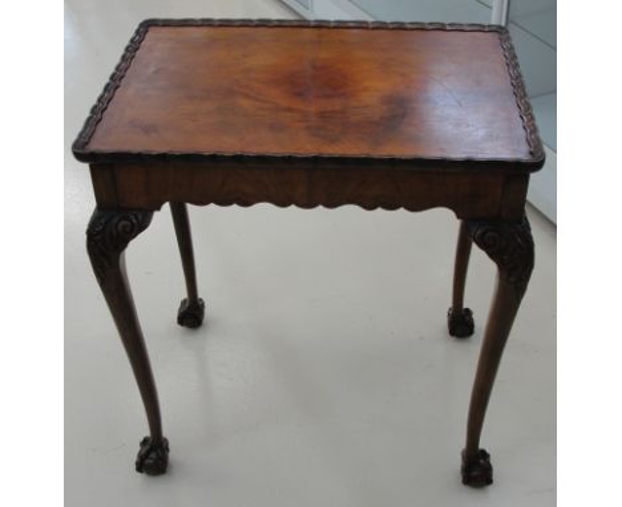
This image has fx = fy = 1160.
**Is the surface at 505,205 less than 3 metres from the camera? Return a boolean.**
True

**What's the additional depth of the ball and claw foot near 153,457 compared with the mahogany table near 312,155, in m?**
0.38 metres.

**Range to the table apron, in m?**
1.71 metres.

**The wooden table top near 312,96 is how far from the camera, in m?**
1.81 metres.

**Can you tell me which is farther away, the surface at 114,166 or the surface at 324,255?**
The surface at 324,255.

